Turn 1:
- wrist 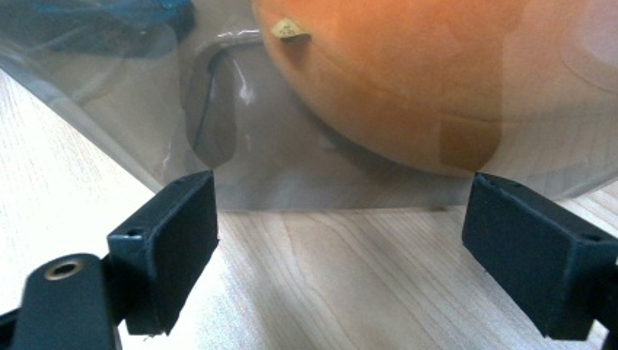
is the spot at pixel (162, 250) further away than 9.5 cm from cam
no

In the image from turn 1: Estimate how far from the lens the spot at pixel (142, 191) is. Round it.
14 cm

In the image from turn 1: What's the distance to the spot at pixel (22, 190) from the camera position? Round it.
15 cm

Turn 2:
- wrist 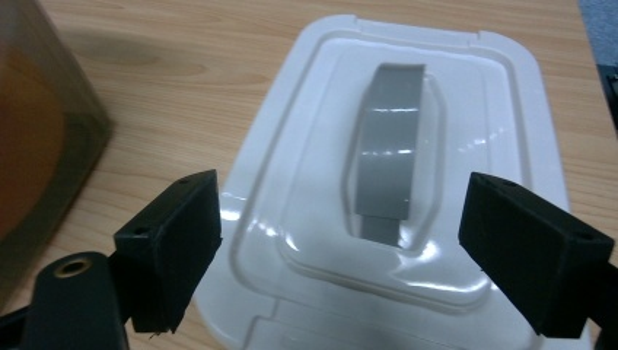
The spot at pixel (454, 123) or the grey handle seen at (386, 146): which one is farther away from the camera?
the spot at pixel (454, 123)

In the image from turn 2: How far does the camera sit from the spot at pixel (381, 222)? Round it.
16 cm

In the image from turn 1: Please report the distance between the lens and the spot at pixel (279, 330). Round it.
11 cm

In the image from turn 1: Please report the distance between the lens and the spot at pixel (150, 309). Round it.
6 cm

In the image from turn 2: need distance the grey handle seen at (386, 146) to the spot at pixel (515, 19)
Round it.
21 cm

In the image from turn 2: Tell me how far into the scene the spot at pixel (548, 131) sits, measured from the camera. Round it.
19 cm

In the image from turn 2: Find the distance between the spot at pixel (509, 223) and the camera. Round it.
8 cm

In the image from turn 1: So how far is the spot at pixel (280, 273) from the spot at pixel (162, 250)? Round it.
7 cm

